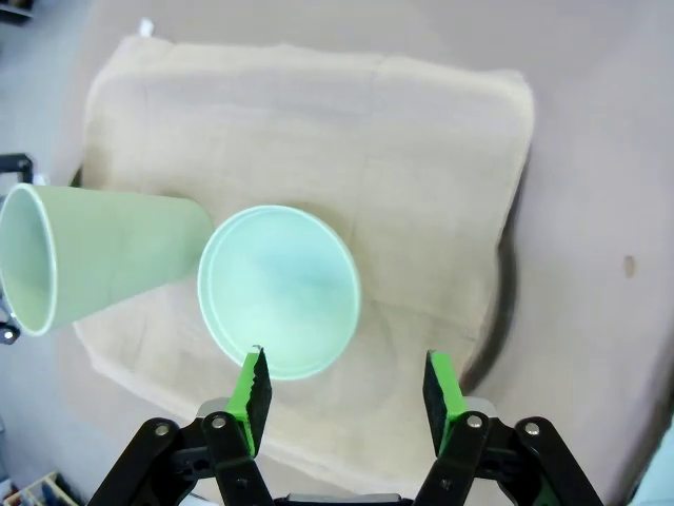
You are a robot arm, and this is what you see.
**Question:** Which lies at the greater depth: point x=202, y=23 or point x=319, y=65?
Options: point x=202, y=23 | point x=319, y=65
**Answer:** point x=202, y=23

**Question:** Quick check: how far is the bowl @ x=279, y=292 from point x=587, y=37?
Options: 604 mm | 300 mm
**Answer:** 300 mm

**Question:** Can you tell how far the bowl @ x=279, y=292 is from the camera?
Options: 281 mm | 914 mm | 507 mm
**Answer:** 281 mm

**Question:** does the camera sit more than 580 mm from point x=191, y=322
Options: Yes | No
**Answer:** No

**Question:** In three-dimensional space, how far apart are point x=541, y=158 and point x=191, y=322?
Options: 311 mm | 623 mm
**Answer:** 311 mm

